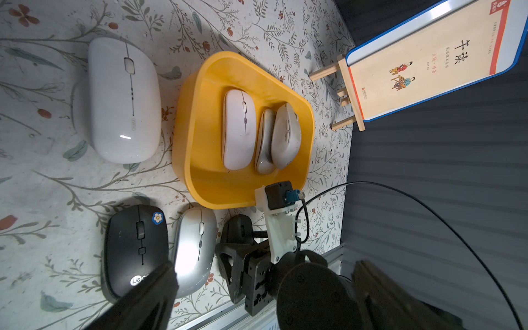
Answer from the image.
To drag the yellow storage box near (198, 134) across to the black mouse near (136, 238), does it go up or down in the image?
down
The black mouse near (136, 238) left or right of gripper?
left
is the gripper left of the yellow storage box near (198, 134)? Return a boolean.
false
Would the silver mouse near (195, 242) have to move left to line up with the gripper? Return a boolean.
false
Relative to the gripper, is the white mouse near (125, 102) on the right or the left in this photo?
left
